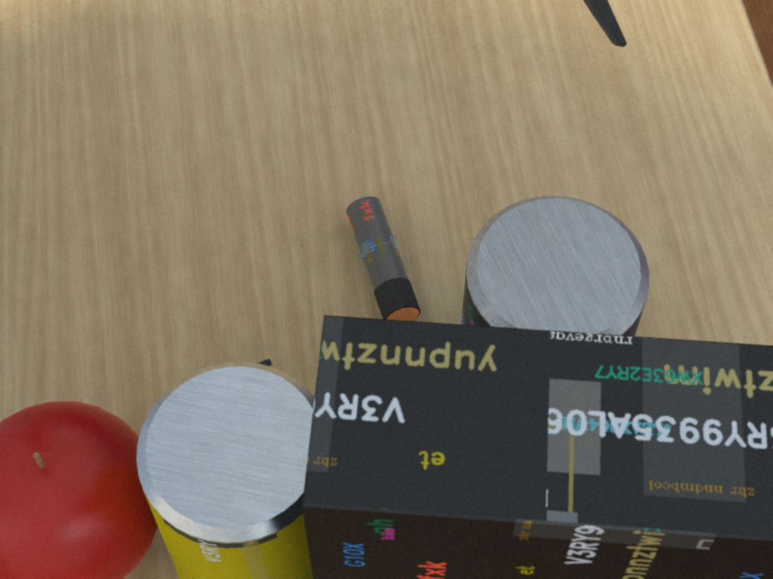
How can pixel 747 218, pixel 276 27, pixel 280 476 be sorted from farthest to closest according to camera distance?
pixel 276 27 > pixel 747 218 > pixel 280 476

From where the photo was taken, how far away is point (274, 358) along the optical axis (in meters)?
0.683

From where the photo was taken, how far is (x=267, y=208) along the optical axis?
72.4 cm

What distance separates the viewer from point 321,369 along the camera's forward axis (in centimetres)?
44.3

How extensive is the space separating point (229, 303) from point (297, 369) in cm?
4.9

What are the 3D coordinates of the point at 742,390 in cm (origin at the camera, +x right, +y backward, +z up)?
(10.8, -43.9, -3.1)

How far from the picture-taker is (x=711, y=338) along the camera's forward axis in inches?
27.04

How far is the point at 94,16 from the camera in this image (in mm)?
786

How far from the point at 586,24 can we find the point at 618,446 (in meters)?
0.402

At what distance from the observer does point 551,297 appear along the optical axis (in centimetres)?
57.2

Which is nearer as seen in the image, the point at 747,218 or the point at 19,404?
the point at 19,404

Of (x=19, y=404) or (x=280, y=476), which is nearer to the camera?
(x=280, y=476)

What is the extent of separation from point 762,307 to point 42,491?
349 millimetres

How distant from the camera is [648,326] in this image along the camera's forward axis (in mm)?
690

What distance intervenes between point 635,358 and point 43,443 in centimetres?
25.6

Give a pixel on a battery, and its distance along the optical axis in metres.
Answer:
(382, 260), 0.688 metres

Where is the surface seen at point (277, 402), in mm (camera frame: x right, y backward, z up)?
(-42, -550, -43)

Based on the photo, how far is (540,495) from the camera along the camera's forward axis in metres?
0.422
